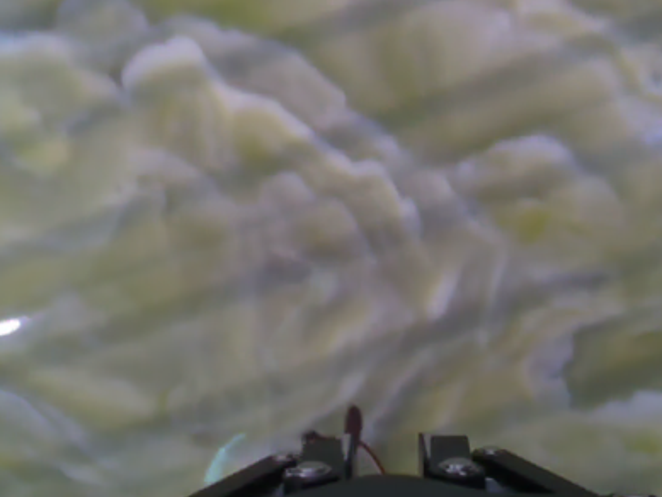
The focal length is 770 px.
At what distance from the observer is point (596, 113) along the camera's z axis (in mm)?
270

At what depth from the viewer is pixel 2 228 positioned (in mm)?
299

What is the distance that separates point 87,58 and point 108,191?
4.9cm

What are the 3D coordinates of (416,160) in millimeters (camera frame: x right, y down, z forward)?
(31, -32, 279)

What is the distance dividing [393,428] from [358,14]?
0.501 feet

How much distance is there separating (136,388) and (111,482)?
37 millimetres

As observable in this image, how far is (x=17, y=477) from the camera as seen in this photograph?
305 mm

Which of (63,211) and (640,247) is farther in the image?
(63,211)

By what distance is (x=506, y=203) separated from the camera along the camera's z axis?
276mm

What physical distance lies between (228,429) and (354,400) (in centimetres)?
4.9

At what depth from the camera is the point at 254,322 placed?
29.0cm

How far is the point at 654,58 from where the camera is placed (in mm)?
267

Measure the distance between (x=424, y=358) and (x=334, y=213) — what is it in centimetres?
6.3

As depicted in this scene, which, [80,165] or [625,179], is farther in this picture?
[80,165]

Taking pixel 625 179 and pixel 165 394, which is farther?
pixel 165 394

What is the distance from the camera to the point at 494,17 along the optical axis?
273mm

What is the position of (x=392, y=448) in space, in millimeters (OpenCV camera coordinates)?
(23, 75, 287)

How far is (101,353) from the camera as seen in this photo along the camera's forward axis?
0.298 metres

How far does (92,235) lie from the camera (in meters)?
0.295

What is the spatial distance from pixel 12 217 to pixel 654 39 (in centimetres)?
24.4

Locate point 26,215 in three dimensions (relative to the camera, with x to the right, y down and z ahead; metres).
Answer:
(-0.112, -0.012, 0.298)
